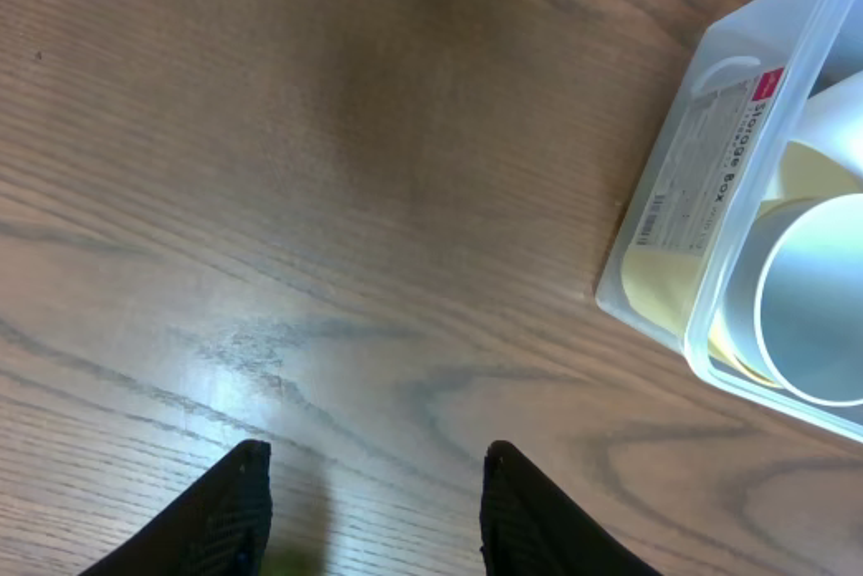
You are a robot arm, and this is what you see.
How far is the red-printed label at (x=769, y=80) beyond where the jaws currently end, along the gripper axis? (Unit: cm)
14.9 cm
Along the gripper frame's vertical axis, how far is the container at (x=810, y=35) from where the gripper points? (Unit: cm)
Up: 6.8 cm
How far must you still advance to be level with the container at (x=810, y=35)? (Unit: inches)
5.5 in
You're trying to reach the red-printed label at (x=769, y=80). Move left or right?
Right
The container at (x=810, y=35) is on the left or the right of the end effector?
Right
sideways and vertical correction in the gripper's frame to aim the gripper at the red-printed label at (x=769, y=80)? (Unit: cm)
Right: 15.6 cm, up: 5.2 cm
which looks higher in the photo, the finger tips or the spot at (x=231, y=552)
The finger tips
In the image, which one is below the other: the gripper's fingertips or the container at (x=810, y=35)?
The gripper's fingertips
